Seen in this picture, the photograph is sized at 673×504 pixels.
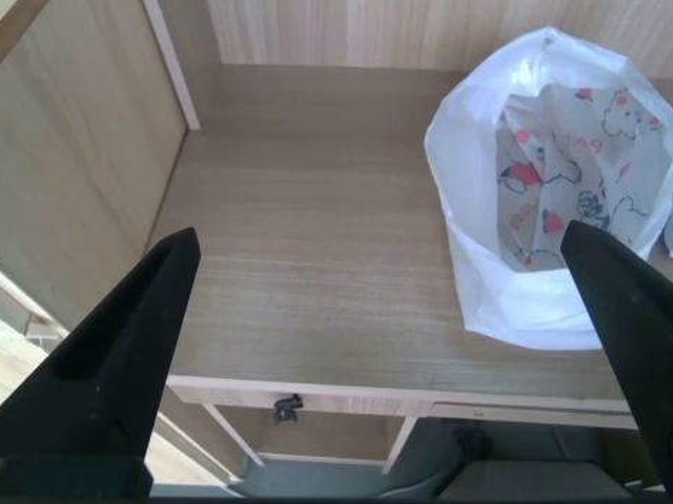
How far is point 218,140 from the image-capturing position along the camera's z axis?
58.7cm

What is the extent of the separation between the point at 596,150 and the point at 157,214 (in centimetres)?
48.5

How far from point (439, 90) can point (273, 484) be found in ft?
2.713

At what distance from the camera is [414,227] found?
511 mm

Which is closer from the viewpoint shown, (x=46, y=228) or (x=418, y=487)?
(x=46, y=228)

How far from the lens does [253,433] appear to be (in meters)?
0.864

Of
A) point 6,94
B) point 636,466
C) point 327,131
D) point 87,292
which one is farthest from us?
point 636,466

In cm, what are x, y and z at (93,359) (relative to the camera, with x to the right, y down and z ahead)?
(-4.4, 1.9, 8.5)

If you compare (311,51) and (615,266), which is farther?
(311,51)

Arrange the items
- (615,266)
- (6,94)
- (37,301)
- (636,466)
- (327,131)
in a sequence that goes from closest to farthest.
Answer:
(615,266), (6,94), (37,301), (327,131), (636,466)

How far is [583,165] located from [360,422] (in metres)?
0.662

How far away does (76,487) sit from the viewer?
0.064 m

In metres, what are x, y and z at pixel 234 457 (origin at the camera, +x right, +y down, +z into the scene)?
(-0.195, 0.394, 0.900)

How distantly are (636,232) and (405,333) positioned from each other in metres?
0.217

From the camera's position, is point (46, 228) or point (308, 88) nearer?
point (46, 228)

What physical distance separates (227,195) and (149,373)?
45.8 centimetres

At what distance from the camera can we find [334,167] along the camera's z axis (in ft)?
1.839

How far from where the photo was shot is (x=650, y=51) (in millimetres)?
618

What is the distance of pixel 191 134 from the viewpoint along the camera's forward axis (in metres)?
0.592

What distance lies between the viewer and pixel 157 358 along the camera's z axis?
3.88 inches

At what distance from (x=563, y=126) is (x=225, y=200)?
1.302 feet

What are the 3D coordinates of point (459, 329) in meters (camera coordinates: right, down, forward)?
(0.114, 0.073, 0.442)

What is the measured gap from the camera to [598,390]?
411 mm
